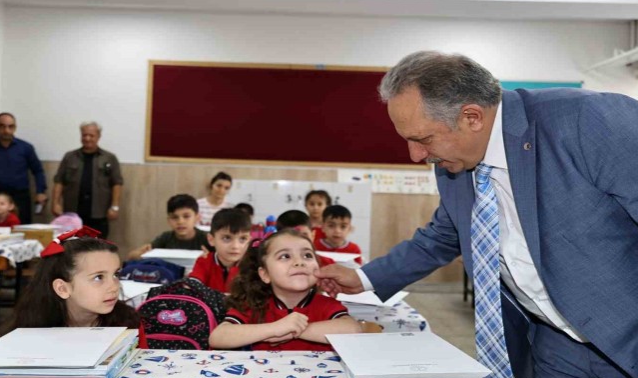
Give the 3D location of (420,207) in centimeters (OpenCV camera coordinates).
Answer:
(115, 21, 723)

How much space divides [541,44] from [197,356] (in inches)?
270

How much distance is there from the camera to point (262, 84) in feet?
23.6

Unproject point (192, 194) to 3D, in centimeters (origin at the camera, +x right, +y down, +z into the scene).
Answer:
(-140, 6, 703)

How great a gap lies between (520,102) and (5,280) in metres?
5.11

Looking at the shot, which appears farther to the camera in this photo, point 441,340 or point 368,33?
point 368,33

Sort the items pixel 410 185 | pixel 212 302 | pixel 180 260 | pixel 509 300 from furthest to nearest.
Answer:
1. pixel 410 185
2. pixel 180 260
3. pixel 212 302
4. pixel 509 300

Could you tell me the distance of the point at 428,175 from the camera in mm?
7245

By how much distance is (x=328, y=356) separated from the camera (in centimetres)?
140

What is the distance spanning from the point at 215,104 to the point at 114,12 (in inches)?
60.7

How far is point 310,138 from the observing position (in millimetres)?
7247

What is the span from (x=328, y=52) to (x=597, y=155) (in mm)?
6139

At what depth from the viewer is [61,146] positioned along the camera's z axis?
279 inches

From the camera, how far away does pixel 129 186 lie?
7069mm

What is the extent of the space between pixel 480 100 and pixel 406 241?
60 cm

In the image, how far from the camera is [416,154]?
4.96 feet

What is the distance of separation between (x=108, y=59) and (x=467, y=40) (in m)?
4.07

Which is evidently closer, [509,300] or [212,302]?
[509,300]

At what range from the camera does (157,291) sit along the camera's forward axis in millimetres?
2054

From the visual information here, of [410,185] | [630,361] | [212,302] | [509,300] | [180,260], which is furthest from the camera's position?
[410,185]

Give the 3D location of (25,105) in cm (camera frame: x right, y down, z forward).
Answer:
(-329, -94, 709)

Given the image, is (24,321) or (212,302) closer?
(24,321)

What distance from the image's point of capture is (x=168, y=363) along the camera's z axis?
4.28 feet
